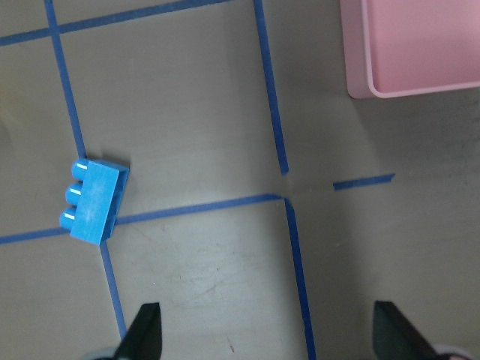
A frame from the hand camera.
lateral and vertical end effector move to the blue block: left: 0.182 metres and up: 0.013 metres
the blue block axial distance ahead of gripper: 0.240 metres
